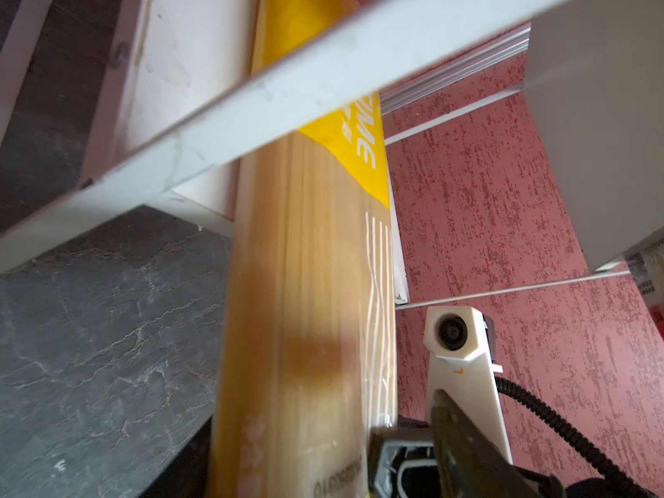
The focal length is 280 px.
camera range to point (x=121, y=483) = 184 mm
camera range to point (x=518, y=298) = 593 mm
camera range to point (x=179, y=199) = 80 mm
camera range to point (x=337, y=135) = 104 mm
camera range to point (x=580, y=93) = 192 mm
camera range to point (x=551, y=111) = 244 mm
